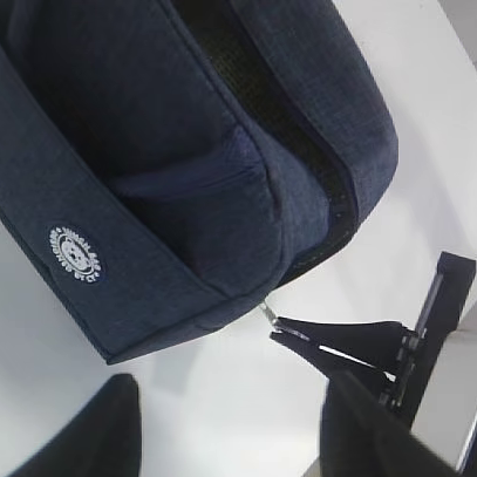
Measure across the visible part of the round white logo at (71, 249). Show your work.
Real size ≈ 3.8 cm
Opposite edges: (52, 226), (98, 281)
Apparent size = √((98 - 52)² + (281 - 226)²) = 72 px
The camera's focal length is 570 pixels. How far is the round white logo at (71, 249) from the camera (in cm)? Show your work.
Distance from the camera = focal length · real size / apparent size = 570 · 3.8 / 72 = 30.1 cm
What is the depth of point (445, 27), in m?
0.714
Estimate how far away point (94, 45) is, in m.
0.228
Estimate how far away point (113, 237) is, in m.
0.282
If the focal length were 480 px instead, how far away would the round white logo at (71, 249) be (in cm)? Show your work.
Distance from the camera = focal length · real size / apparent size = 480 · 3.8 / 72 = 25.3 cm
